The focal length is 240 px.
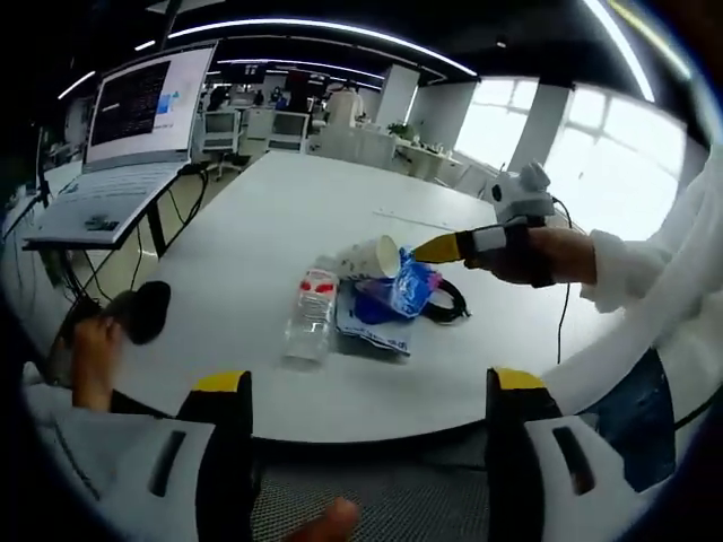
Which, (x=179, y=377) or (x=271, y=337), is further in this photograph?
(x=271, y=337)

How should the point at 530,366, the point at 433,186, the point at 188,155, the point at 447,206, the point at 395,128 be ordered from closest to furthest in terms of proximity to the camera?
the point at 188,155 → the point at 530,366 → the point at 447,206 → the point at 433,186 → the point at 395,128

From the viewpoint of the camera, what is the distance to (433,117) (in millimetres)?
4971

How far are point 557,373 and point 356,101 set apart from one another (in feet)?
9.68

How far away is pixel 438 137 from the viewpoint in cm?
472.9

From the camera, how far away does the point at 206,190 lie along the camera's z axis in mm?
2117

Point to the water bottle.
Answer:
(311,314)

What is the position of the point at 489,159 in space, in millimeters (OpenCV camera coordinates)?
(1982, -1787, 3265)

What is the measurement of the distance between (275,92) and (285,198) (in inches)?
227.16

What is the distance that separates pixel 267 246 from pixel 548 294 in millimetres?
804

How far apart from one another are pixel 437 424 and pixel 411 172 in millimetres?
4327

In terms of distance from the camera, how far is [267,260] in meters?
0.40

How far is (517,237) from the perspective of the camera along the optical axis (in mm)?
218

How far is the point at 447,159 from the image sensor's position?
3227 mm

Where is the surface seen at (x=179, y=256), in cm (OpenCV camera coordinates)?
(-34.3, -2.1, 32.9)

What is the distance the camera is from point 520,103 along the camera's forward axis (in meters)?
2.49

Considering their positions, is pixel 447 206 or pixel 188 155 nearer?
pixel 188 155

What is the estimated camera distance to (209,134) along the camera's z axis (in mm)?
2016
